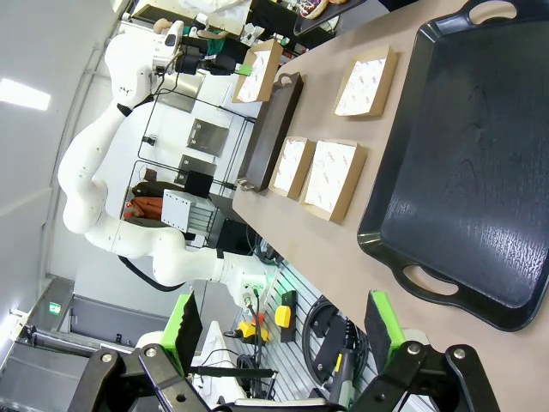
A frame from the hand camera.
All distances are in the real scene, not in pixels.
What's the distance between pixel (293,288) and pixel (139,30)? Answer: I'd say 422.5cm.
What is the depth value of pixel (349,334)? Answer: It's about 61.4cm away.
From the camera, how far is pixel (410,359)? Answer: 8.5cm, roughly.
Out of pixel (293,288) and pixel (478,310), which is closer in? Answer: Looks like pixel (478,310).
